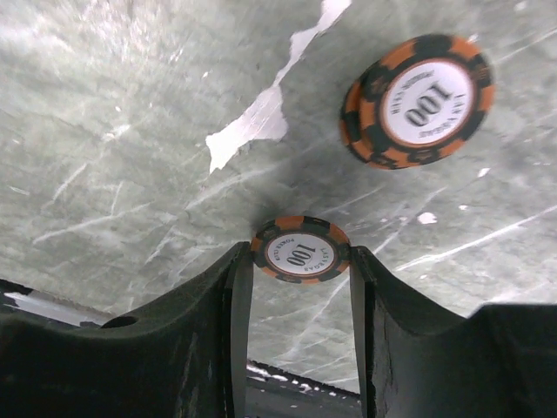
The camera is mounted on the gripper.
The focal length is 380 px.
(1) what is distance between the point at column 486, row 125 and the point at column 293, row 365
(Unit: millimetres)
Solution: ~172 millimeters
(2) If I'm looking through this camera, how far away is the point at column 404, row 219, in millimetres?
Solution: About 154 millimeters from the camera.
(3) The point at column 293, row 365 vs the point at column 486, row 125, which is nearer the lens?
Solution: Should be the point at column 486, row 125.
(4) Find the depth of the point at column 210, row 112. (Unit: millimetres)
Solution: Close to 125 millimeters.
